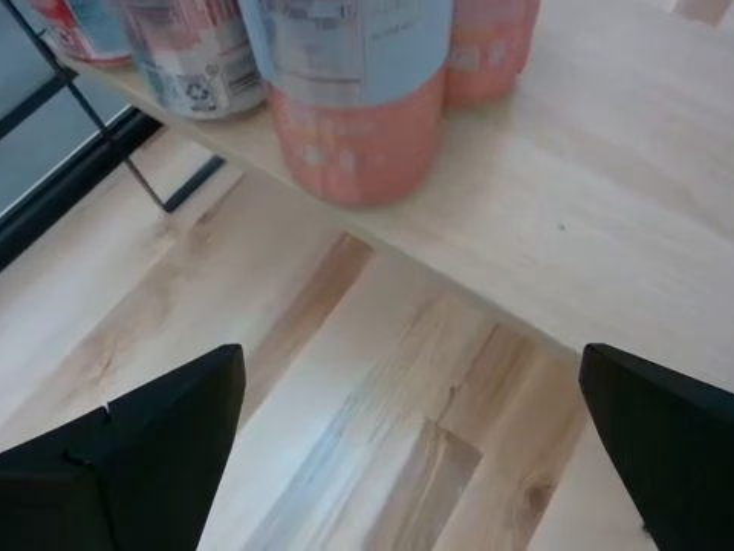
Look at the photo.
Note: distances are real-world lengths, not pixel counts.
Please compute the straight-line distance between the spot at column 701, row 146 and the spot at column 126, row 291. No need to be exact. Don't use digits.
three hundred forty-four millimetres
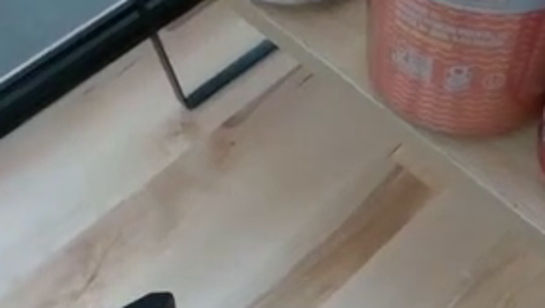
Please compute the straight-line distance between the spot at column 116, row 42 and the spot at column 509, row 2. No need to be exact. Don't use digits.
three hundred thirteen millimetres
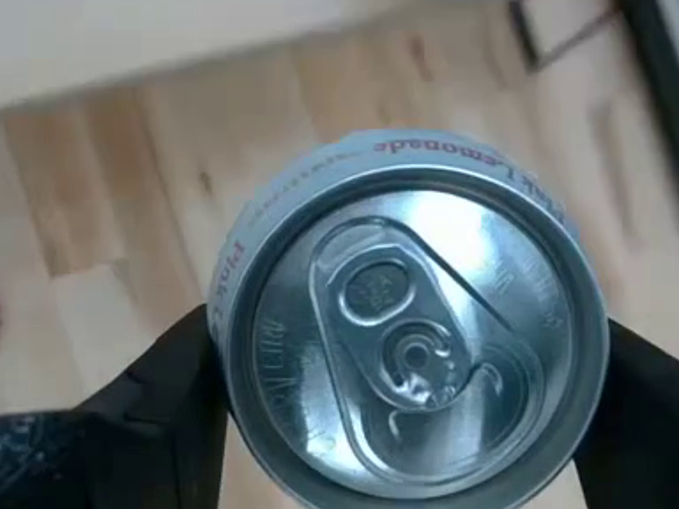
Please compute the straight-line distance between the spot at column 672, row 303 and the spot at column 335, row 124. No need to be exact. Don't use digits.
two hundred fifty-one millimetres
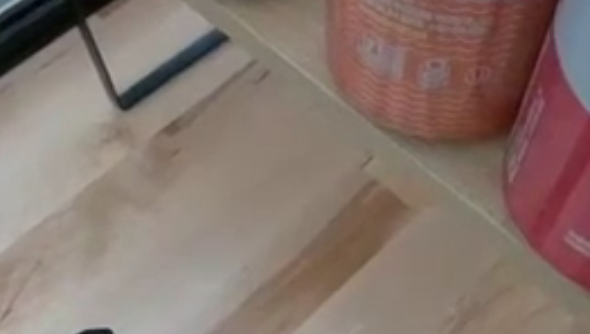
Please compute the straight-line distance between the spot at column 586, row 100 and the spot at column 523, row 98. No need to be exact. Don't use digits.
thirty-four millimetres
